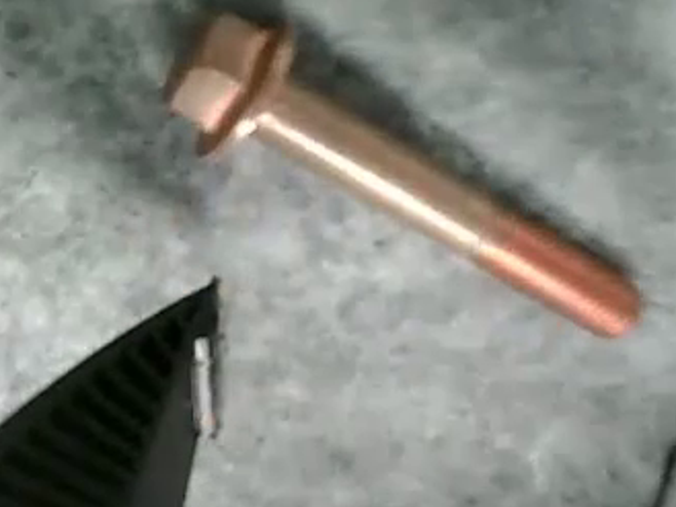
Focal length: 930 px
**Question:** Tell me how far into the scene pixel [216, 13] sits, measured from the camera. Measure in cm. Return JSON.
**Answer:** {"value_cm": 12.3}

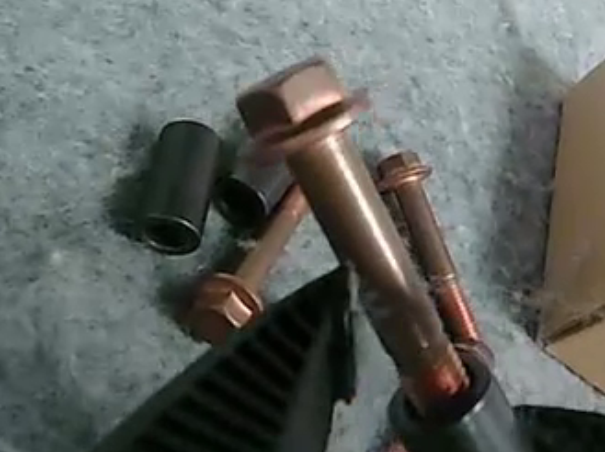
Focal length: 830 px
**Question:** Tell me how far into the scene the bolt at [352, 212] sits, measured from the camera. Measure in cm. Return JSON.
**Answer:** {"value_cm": 10.6}

